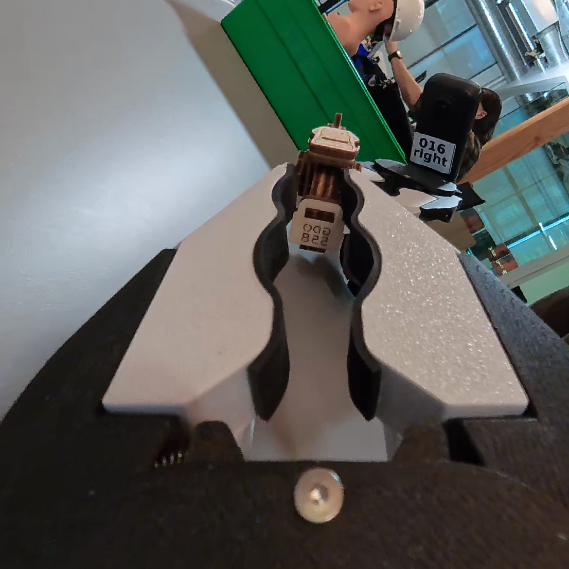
Seen from the camera, the grey table at (19, 93) lies at a depth of 0.154 metres.
The estimated depth of the small wooden model at (329, 146) from the camera is 0.133 metres.
The vector from the point at (268, 166) to the grey table at (19, 93) has a length of 0.223 metres.
Comparing the point at (35, 358) and the green bin at (302, 61), the more distant object is the green bin at (302, 61).
In the comparison between the point at (443, 231) and the point at (282, 454), the closer to the camera is the point at (282, 454).
The direct distance between the green bin at (302, 61) and the small wooden model at (329, 146) works out to 0.357 metres.
The distance between the lens and the point at (119, 227) is 0.171 metres.
The point at (49, 55) is at a depth of 0.176 metres.
